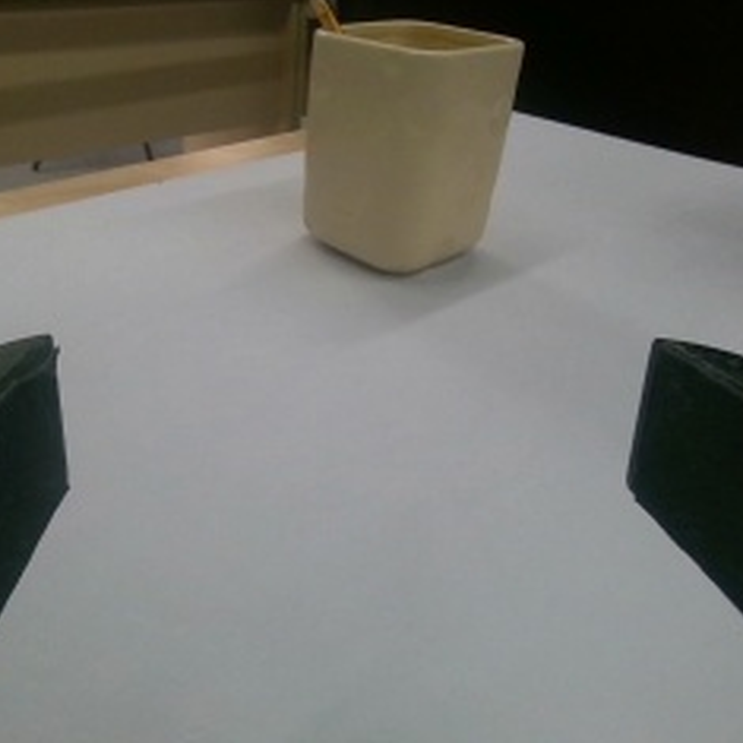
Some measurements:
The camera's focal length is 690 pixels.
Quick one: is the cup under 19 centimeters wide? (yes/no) yes
